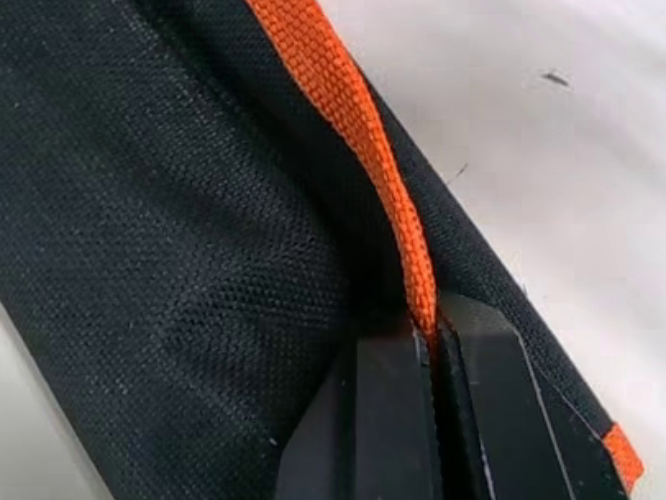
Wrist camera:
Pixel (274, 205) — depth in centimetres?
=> approx. 9.3 centimeters
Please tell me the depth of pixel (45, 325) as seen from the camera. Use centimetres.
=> approx. 9.3 centimeters
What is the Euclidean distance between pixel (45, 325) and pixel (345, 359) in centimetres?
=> approx. 4.6 centimeters
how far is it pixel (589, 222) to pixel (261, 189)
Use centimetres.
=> approx. 7.9 centimeters
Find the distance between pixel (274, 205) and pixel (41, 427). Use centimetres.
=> approx. 4.6 centimeters
